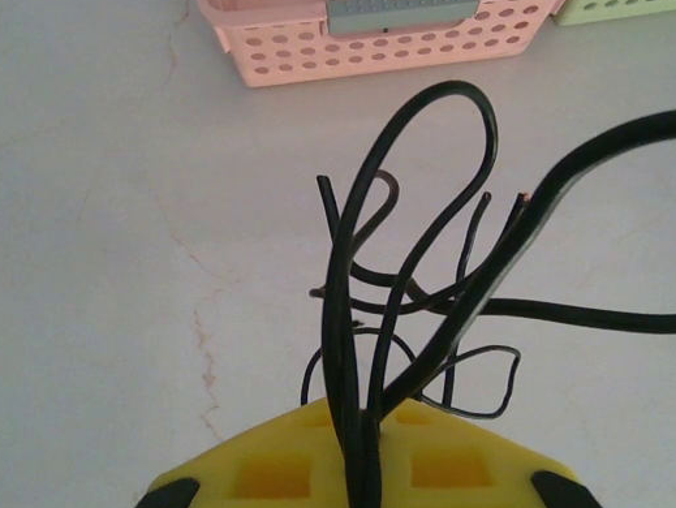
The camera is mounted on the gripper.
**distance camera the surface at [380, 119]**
Approximately 33.0 centimetres.

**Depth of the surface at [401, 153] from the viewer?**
Approximately 32.4 centimetres.

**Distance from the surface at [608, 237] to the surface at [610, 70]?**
Approximately 11.9 centimetres.

